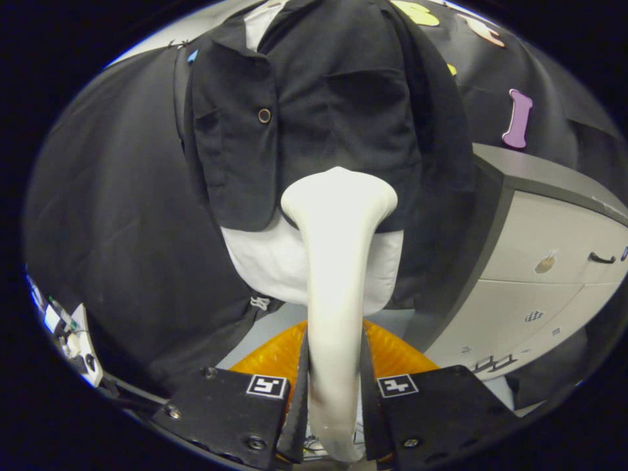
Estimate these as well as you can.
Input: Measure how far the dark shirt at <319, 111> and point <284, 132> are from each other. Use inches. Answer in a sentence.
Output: The Euclidean distance from the dark shirt at <319, 111> to point <284, 132> measures 2.3 inches.
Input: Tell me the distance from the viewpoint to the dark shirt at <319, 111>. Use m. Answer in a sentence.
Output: The dark shirt at <319, 111> has a depth from the camera of 0.220 meters.
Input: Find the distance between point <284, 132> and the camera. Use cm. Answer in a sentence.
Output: From where the picture was taken, point <284, 132> is about 25.3 centimeters away.
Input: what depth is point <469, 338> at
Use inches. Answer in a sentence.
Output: In this image, the depth of point <469, 338> is roughly 12.5 inches.
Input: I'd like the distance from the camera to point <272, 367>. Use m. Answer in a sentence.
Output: The distance between the lens and point <272, 367> is 0.082 meters.
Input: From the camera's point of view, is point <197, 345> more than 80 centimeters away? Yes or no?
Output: Yes
